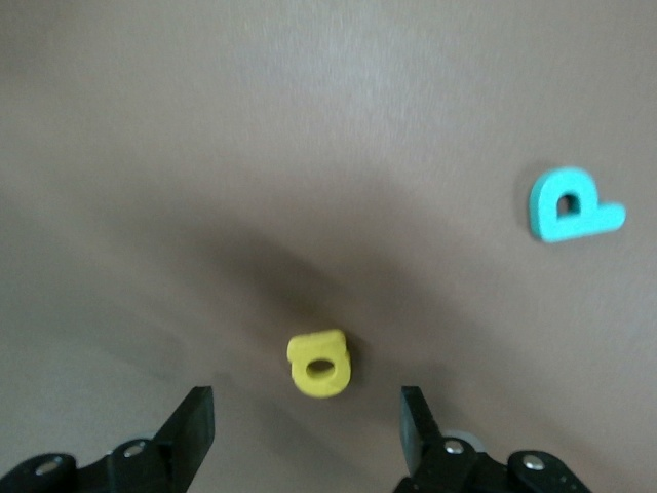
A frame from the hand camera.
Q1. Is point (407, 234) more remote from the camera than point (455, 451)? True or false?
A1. True

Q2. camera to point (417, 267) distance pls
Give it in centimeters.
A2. 15.7 centimeters

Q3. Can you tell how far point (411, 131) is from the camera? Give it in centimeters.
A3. 14.5 centimeters

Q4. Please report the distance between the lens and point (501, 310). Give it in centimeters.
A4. 16.0 centimeters

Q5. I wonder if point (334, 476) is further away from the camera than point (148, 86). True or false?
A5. True

